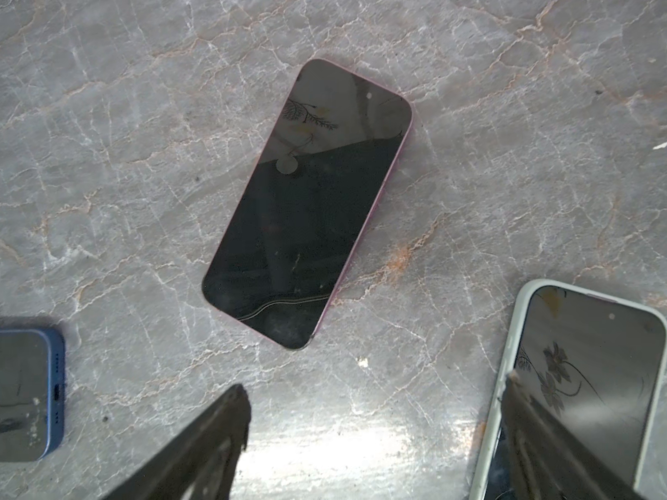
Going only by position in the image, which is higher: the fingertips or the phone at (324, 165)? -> The phone at (324, 165)
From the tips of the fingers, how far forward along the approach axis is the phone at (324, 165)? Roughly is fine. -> ~10 cm
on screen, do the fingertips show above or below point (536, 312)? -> Below
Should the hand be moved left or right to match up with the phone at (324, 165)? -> Left
